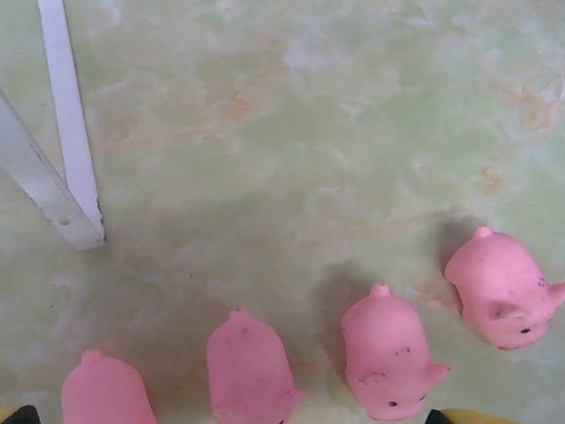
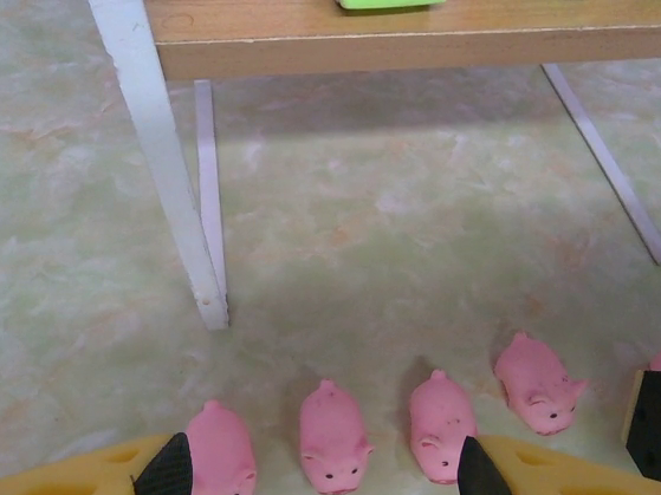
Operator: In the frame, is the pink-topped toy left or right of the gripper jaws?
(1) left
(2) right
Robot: (1) left
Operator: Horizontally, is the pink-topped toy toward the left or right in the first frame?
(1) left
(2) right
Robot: (2) right
